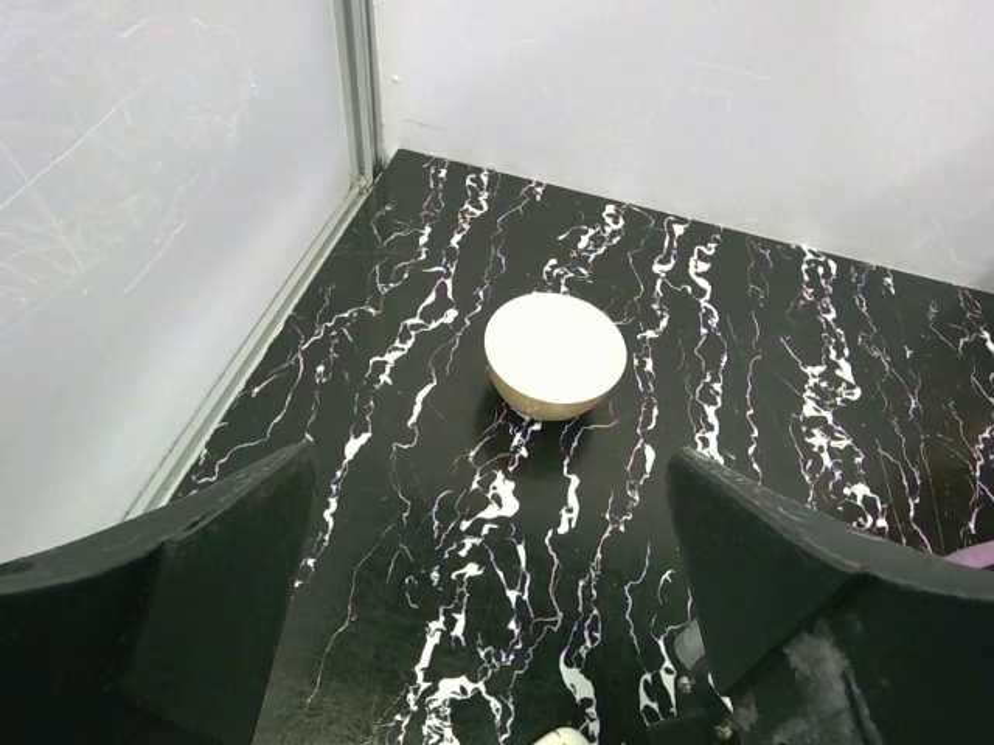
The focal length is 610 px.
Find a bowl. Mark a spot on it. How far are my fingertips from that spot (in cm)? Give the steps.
Where the fingertips would meet: pixel (491, 457), depth: about 14.9 cm
Bowl: pixel (556, 356), depth: about 52.3 cm
Forward = object depth - fingertip depth = 52.3 - 14.9 = 37.4 cm
Right of the fingertips: about 5.1 cm
Down from the fingertips: about -3.8 cm
Total distance = sqrt(forward^2 + right^2 + down^2) = sqrt(37.4^2 + 5.1^2 + (-3.8)^2) = 37.9 cm
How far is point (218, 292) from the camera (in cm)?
51.7
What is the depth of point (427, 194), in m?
0.69
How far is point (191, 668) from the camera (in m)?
0.09
